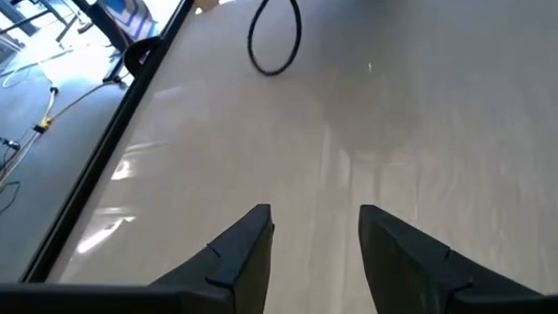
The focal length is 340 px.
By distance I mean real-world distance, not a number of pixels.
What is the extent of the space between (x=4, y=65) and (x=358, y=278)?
18.676ft

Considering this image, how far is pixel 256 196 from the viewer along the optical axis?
1.106ft

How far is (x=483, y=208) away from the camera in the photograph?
24.7 centimetres

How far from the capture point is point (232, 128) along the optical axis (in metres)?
0.41

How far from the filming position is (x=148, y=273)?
33.7 cm

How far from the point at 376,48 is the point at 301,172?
17.4cm

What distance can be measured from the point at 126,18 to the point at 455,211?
313.1 cm

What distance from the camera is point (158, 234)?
361mm

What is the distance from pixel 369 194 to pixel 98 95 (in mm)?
3062

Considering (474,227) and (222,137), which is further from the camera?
(222,137)

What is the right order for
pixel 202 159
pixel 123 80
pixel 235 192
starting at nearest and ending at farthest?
1. pixel 235 192
2. pixel 202 159
3. pixel 123 80

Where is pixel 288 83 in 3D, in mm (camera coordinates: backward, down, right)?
(-417, -89, 12)

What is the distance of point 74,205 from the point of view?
1.428 feet

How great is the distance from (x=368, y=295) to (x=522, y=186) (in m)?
0.14

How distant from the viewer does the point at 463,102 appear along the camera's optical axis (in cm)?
30.4

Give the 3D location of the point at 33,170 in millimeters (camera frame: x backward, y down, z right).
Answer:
(-2550, 105, -1884)

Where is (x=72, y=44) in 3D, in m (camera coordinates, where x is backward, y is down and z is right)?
(-3.722, -1.240, -2.281)

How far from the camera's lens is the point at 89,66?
128.26 inches

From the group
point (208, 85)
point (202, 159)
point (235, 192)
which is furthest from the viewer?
point (208, 85)

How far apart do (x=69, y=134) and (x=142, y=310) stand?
308.3 cm

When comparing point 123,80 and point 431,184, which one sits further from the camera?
point 123,80

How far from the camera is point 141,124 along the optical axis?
0.50 metres

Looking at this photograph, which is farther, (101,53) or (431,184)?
(101,53)
